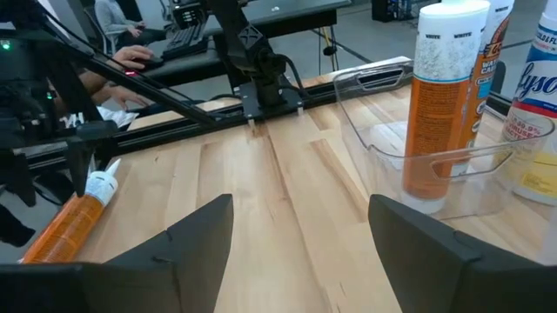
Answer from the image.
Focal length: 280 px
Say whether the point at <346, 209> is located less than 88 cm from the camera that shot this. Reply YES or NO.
YES
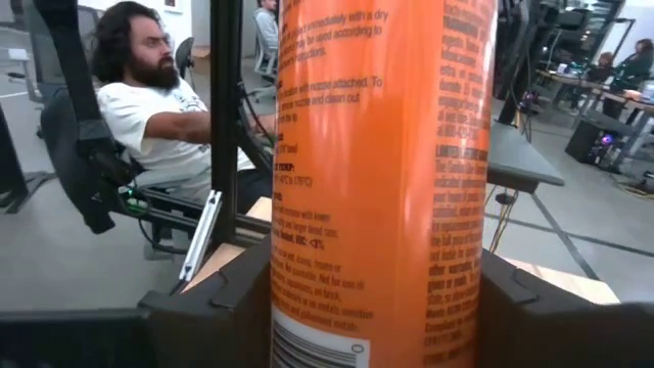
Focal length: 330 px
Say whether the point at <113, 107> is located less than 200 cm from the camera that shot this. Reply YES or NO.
YES
